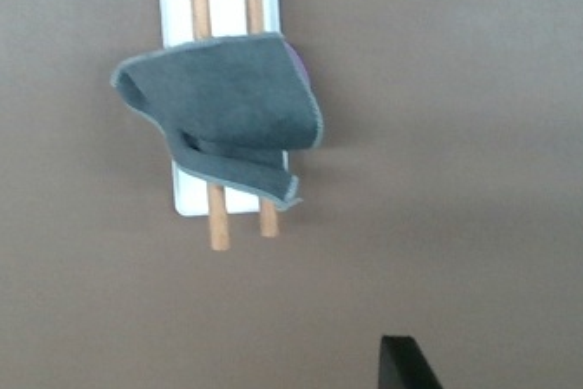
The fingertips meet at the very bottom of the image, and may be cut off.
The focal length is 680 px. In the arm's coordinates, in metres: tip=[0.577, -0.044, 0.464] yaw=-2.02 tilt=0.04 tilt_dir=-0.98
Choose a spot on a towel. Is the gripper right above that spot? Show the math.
Towel: pixel (226, 98)
Spot straight below the gripper: (205, 161)
Error right in the picture ≈ 0.018 m
Error up in the picture ≈ 0.061 m
Picture right, in the arm's axes = (cos(yaw), sin(yaw)) = (cos(-2.02), sin(-2.02)) = (-0.434, -0.901)
Picture up, in the arm's axes = (-sin(yaw), cos(yaw)) = (0.901, -0.434)
Move = error right × picture right + error up × picture up = 0.018 × (-0.434, -0.901) + 0.061 × (0.901, -0.434) = (0.047, -0.043) m
New position = tip + move = (0.577, -0.044) + (0.047, -0.043) = (0.624, -0.087) m
Length of the move = √(0.047² + (-0.043)²) = 0.064 m
Lined up (within 0.02 m)? 0.064 ≥ 0.02, so no
